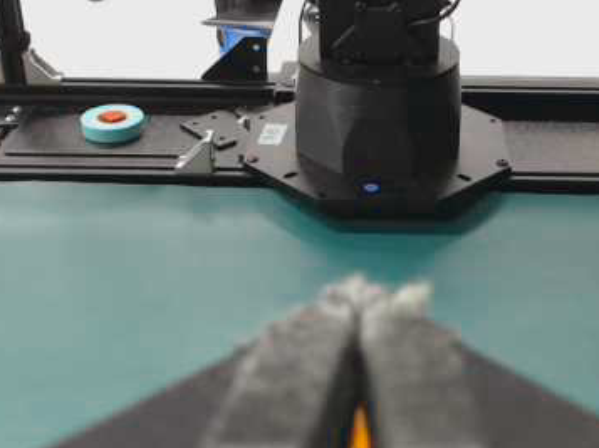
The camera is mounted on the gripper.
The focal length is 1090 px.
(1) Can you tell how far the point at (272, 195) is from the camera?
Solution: 80.0 cm
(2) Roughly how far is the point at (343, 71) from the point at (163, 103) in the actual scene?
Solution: 23.9 cm
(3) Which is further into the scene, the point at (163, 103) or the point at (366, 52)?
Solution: the point at (163, 103)
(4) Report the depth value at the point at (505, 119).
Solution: 93.4 cm
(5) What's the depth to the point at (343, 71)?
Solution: 74.5 cm
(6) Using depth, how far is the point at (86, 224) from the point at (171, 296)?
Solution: 11.2 cm
